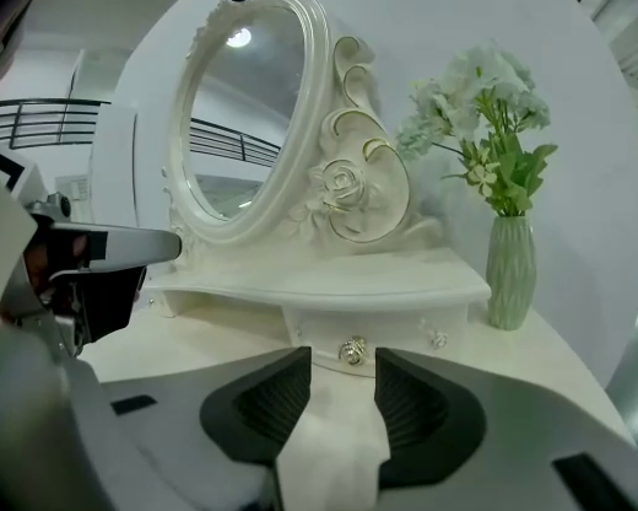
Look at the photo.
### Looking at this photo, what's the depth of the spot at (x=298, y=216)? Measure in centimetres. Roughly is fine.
The spot at (x=298, y=216) is at a depth of 29 cm.

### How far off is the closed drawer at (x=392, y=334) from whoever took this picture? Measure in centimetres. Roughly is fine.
In camera coordinates, the closed drawer at (x=392, y=334) has a depth of 13 cm.

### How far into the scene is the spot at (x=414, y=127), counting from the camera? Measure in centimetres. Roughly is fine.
From where the picture was taken, the spot at (x=414, y=127) is about 12 cm away.

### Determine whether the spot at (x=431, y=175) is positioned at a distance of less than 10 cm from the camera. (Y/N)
N

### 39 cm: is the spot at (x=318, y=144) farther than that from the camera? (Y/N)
N

